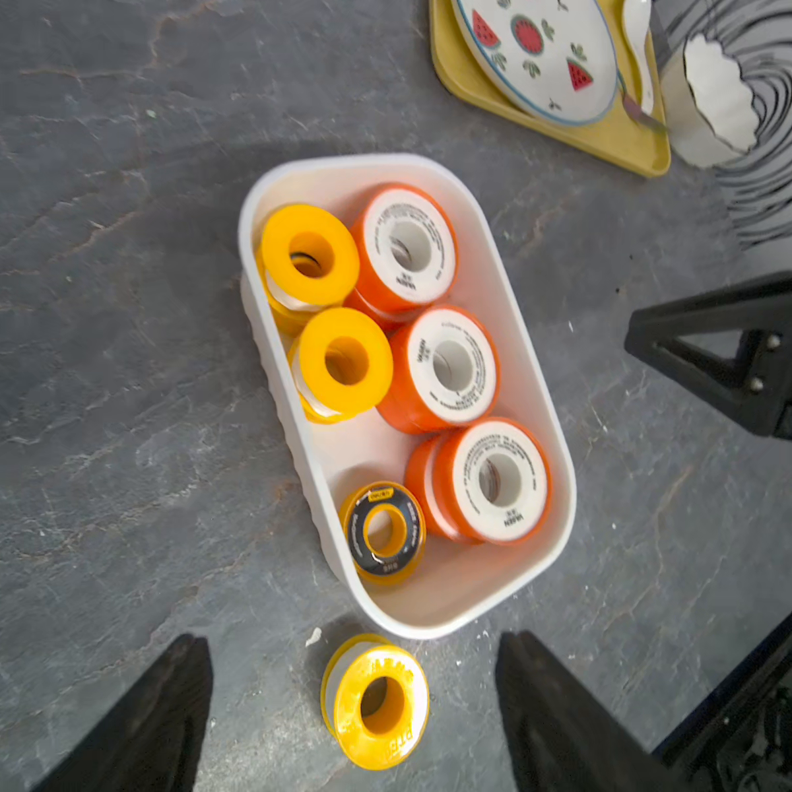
1. If the gripper's fingertips can go 360 mm, is the yellow tape spool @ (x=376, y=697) close enough to reach in a straight line? (yes/no)
Yes.
2. Up or down in the image: which way must the yellow tape spool move to reach the white storage box @ (x=345, y=455)?
up
